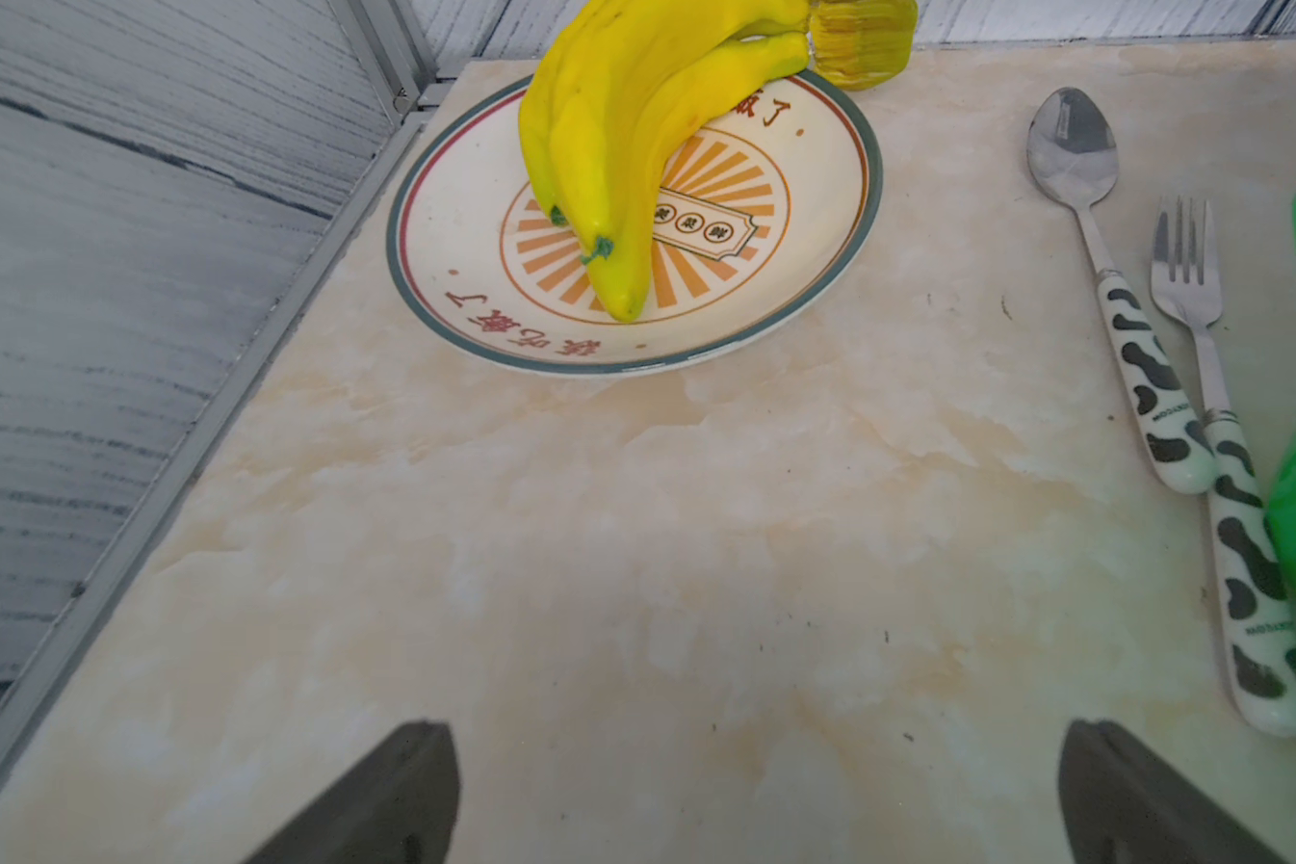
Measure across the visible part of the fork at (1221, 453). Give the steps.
Physical size ~ 17.2 cm
Opposite edges: (1173, 213), (1278, 735)
Apparent size = sqrt((1278 - 1173)**2 + (735 - 213)**2) = 532 px
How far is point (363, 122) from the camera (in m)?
0.377
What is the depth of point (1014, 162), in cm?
28.3
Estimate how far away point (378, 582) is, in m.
0.191
